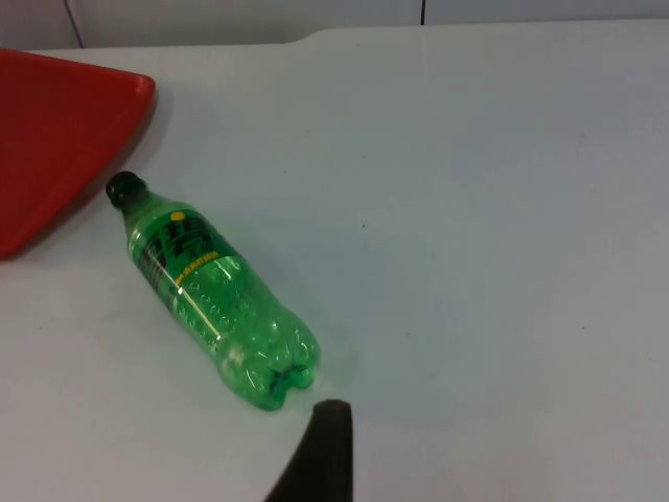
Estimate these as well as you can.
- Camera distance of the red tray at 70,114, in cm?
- Close to 63.3 cm.
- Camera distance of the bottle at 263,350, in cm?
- Close to 40.7 cm.
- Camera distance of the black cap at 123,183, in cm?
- Close to 52.0 cm.
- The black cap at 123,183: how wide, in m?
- About 0.029 m, judging by the image.
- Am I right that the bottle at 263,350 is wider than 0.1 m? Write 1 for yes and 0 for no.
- 0
